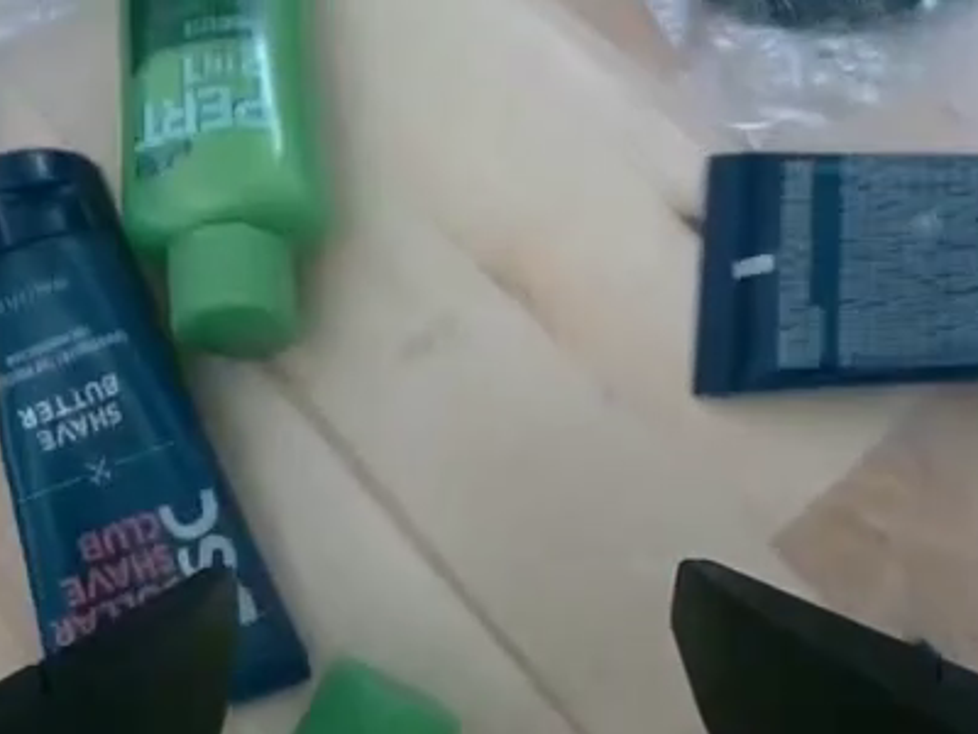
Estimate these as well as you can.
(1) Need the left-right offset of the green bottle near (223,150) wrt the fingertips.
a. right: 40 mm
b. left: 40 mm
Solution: b. left: 40 mm
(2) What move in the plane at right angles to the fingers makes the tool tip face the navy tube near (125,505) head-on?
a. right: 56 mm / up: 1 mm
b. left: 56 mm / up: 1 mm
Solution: b. left: 56 mm / up: 1 mm
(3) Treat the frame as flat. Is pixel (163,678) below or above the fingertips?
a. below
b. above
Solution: a. below
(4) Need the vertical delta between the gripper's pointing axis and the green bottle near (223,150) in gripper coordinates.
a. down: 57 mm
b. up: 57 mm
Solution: b. up: 57 mm
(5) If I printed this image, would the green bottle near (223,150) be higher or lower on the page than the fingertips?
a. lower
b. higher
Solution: b. higher
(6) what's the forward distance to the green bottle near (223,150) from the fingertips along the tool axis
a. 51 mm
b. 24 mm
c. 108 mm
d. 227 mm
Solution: a. 51 mm
